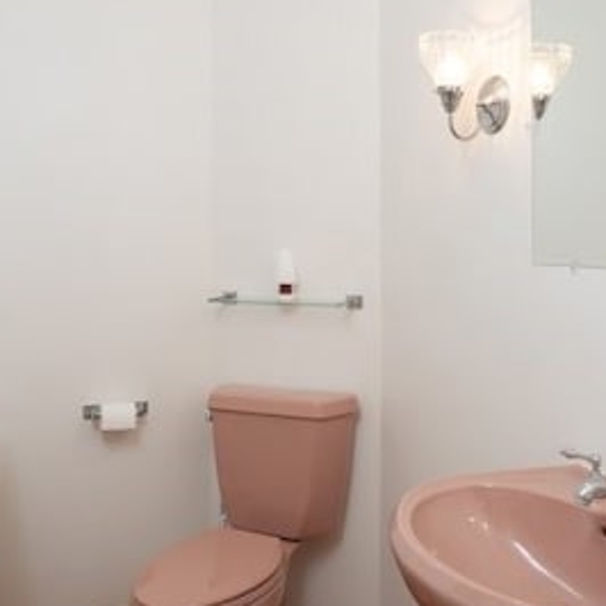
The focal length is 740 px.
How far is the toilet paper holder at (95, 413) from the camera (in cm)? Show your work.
Edge pixels: (81, 413), (149, 409)
True size ≈ 23.0 cm
Size in the image = √((149 − 81)² + (413 − 409)²) = 68 px
Depth = focal length × true size / size in the image = 740 × 23.0 / 68 = 250.3 cm
